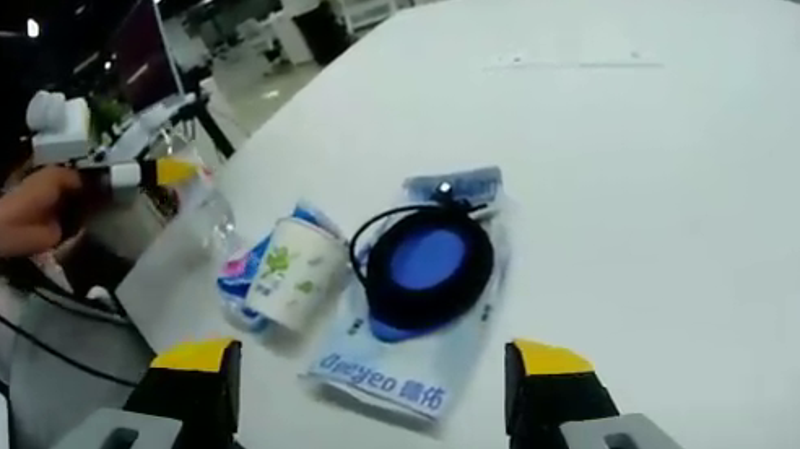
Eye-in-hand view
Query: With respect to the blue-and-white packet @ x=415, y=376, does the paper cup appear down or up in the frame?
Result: up
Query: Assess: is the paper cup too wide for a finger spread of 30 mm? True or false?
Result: True
